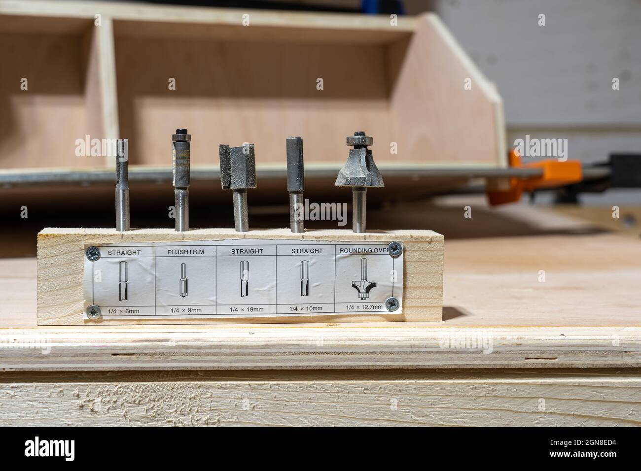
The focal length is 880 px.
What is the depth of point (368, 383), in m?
0.415
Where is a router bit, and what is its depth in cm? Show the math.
Position in the image: (359, 177)
Edges: (358, 232), (361, 130)
Span in the image = sqrt((361 - 358)**2 + (232 - 130)**2) = 102 px
Physical span ~ 5.0 cm
Depth = focal length * physical span / span in the image = 880 * 5.0 / 102 = 43.1 cm
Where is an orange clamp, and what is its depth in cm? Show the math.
Position in the image: (536, 183)
Edges: (487, 193), (579, 166)
Span in the image = sqrt((579 - 487)**2 + (193 - 166)**2) = 96 px
Physical span ~ 8.2 cm
Depth = focal length * physical span / span in the image = 880 * 8.2 / 96 = 75.2 cm
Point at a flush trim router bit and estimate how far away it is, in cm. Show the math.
Position in the image: (182, 177)
Edges: (181, 128), (182, 230)
Span in the image = sqrt((182 - 181)**2 + (230 - 128)**2) = 102 px
Physical span ~ 5.2 cm
Depth = focal length * physical span / span in the image = 880 * 5.2 / 102 = 44.9 cm
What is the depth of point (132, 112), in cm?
88.7
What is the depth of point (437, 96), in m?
0.870
